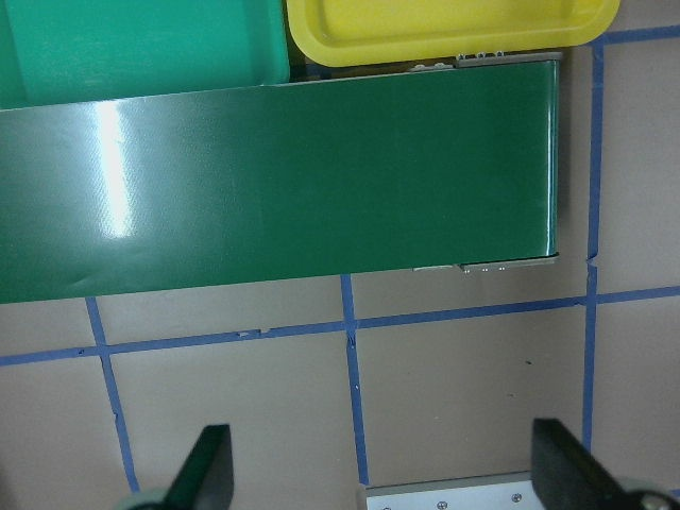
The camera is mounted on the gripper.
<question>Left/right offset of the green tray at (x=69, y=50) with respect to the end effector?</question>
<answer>Left 9.6 inches</answer>
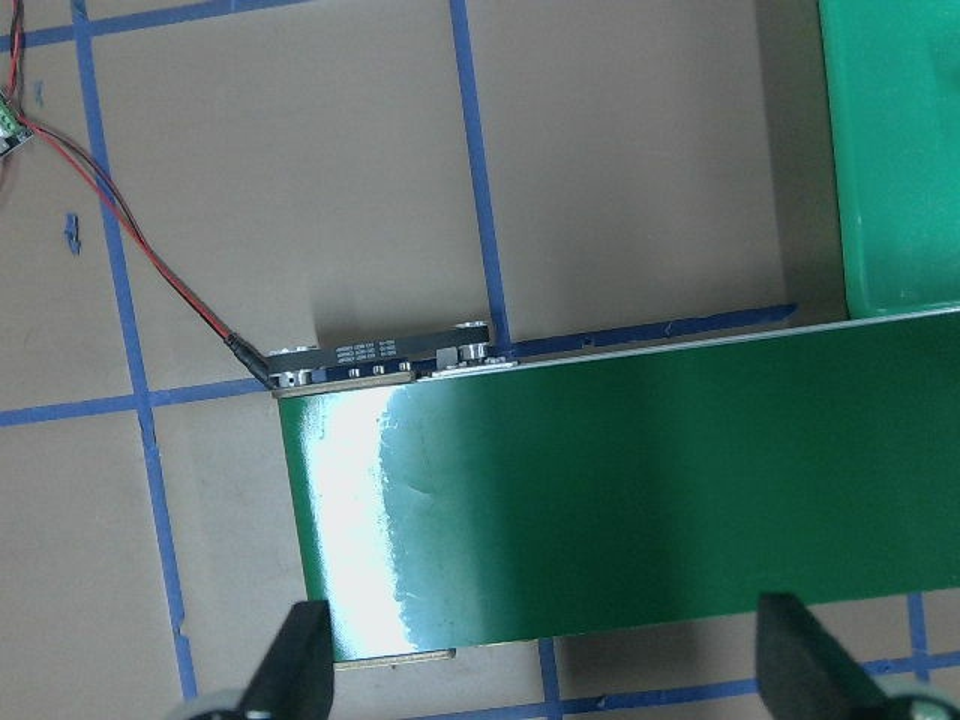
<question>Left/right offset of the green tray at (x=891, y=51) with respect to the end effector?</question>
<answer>Right 9.4 inches</answer>
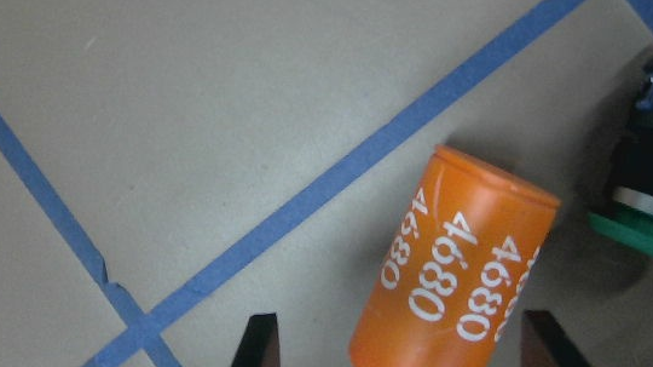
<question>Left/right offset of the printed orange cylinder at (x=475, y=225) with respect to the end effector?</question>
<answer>Right 1.0 inches</answer>
